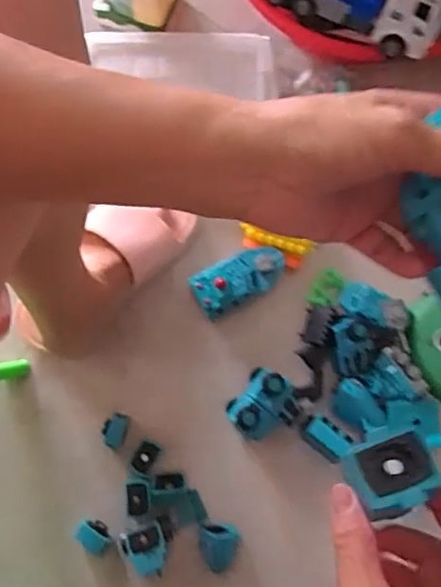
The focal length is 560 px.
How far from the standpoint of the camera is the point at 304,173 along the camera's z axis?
23.3 cm

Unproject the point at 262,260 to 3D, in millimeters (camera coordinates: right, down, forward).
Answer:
(49, -38, 647)

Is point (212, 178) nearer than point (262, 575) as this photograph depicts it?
Yes

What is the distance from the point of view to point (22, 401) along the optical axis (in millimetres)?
642

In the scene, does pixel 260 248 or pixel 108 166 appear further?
pixel 260 248

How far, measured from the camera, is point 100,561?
0.611m

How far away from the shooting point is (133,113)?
23.4 centimetres

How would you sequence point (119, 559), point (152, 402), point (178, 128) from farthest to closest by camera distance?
point (152, 402) → point (119, 559) → point (178, 128)

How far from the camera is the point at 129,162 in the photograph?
0.238 meters

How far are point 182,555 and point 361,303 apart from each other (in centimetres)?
34.5

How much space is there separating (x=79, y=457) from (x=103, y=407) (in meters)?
0.058

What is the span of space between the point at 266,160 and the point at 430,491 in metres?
0.162

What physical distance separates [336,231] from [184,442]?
19.09 inches

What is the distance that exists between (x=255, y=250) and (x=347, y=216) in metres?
0.382

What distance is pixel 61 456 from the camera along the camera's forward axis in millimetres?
615

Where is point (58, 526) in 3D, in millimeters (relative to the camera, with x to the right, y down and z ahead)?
(-172, 246, 602)

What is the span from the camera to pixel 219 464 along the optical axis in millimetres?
689

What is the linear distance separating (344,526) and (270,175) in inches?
6.55

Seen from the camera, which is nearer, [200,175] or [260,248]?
[200,175]

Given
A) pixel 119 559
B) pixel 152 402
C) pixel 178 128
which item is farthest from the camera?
pixel 152 402

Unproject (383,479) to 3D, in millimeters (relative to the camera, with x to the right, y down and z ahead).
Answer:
(75, 86, 264)

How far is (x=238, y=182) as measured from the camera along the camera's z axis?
23.8cm

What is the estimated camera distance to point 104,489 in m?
0.627
